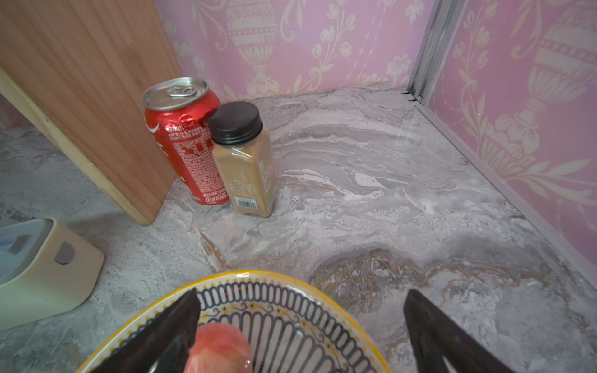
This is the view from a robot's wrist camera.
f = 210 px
Question: Estimate the distance from the fingertips to the peach at 223,345. I need it in meters. Answer in a sentence.
Answer: From the fingertips, the distance to the peach at 223,345 comes to 0.058 meters.

